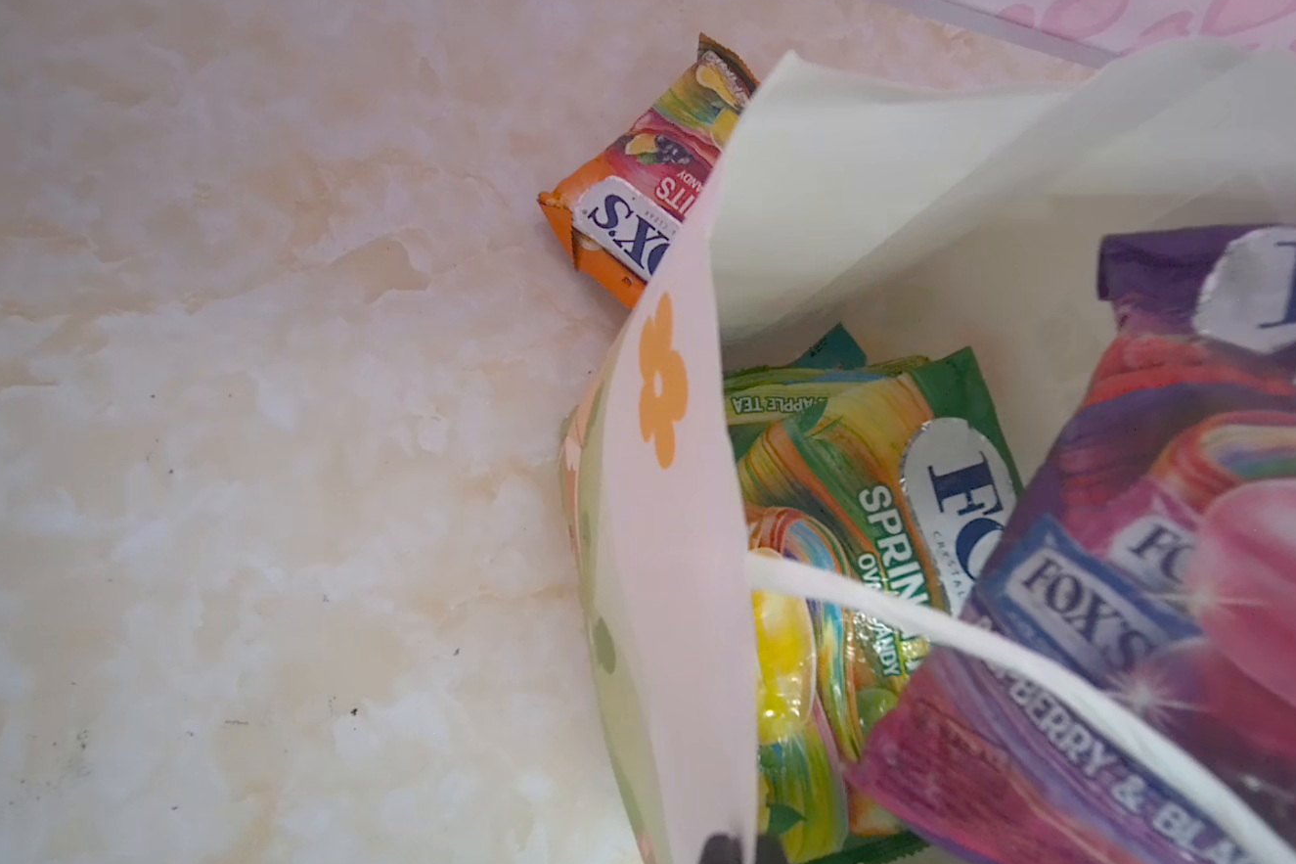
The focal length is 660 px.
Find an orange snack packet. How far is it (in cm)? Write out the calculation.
Position in the image: (615, 210)
Opposite edges: (577, 267), (714, 41)
Size in pixels = √((714 − 577)² + (267 − 41)²) = 264 px
Physical size ≈ 14.2 cm
Depth = focal length × physical size ÷ size in pixels = 660 × 14.2 ÷ 264 = 35.5 cm
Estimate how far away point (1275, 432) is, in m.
0.09
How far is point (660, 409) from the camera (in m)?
0.10
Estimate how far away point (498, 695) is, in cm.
30.4
